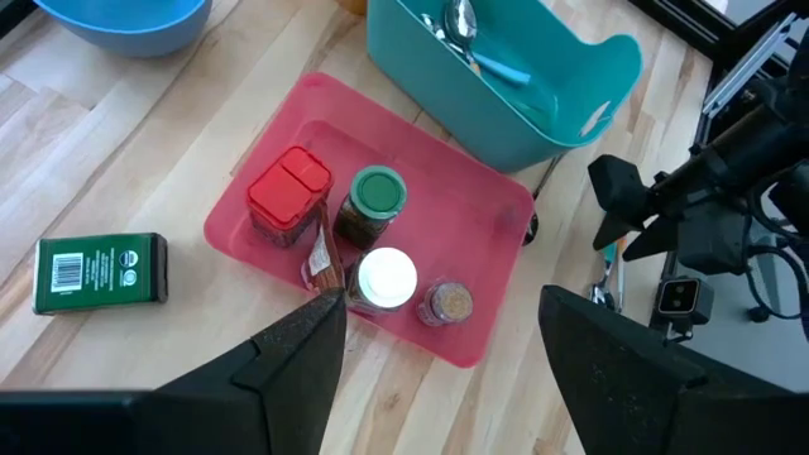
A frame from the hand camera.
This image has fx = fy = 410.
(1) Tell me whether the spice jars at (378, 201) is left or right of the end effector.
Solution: Left.
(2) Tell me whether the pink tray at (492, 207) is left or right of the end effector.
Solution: Right.
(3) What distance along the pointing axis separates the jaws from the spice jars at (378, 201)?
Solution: 20.6 centimeters.
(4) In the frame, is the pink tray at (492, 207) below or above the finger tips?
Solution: Above.
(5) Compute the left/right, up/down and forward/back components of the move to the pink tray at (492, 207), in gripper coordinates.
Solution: Right: 8.1 centimeters, down: 7.3 centimeters and forward: 33.4 centimeters.
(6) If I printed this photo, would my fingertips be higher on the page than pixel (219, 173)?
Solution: No.
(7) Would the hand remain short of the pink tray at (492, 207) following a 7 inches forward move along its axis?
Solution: Yes.
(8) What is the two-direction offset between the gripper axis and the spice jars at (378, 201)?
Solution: Left: 3.3 centimeters and down: 3.0 centimeters.
